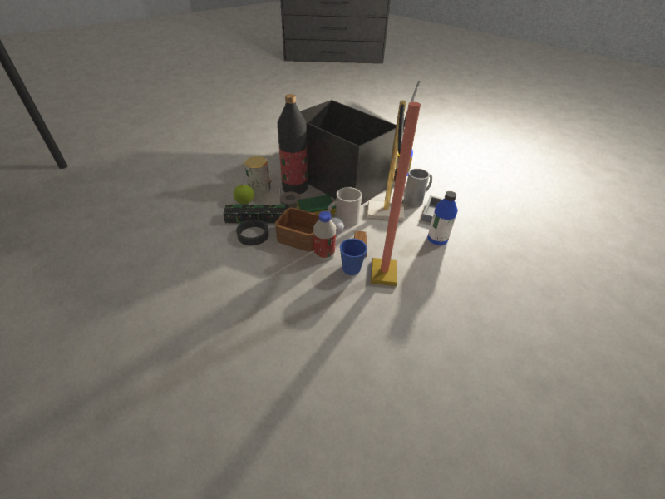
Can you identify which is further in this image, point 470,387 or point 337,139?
point 337,139

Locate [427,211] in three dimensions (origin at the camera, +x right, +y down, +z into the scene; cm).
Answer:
(30.8, -12.2, 115.0)

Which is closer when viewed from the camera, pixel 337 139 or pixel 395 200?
pixel 395 200

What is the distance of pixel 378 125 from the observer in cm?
116.4

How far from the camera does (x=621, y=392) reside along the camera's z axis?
0.72m

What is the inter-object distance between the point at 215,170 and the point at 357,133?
1.741ft

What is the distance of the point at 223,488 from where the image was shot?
0.58 meters

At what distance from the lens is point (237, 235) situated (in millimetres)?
1020

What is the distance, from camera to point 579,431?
2.174 ft

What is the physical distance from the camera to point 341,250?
2.933 ft

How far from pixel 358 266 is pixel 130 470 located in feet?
2.01

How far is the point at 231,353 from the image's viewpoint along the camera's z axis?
762 millimetres

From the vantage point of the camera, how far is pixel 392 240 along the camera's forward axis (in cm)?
85.5

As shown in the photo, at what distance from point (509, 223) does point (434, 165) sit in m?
0.39

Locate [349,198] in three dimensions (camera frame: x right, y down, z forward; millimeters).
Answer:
(53, -158, 1098)

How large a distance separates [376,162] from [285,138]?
0.952 feet

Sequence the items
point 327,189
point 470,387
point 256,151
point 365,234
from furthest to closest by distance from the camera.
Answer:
point 256,151 > point 327,189 > point 365,234 > point 470,387

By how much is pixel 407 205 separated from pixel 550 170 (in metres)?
0.65

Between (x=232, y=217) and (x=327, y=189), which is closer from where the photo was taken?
(x=232, y=217)

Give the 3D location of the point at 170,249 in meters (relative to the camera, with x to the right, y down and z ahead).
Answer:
(-0.451, -0.001, 0.993)

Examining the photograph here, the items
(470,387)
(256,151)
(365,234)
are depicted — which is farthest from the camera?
(256,151)

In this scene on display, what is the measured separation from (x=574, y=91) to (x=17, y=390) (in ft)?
8.84

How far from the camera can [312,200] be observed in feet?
3.72
